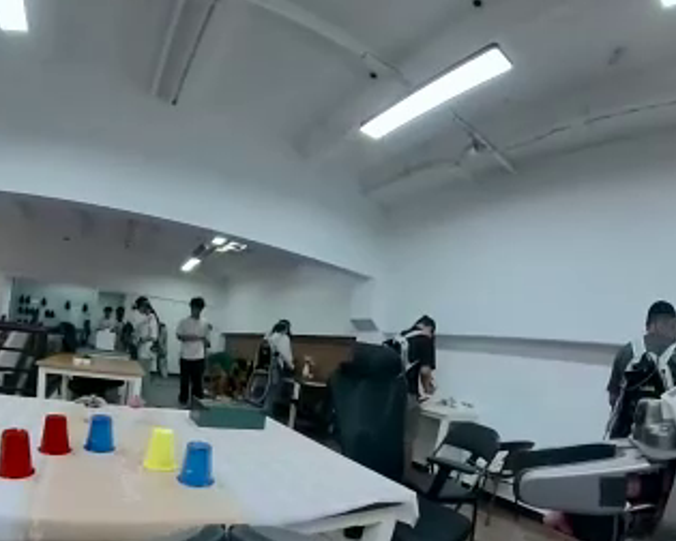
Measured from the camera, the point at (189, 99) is 3.1 m away.
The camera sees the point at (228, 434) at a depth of 0.8 m.
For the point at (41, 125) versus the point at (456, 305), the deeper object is the point at (456, 305).
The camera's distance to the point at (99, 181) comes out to 2.4 m.
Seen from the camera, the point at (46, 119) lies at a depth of 2.2 m.
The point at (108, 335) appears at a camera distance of 3.5 m.
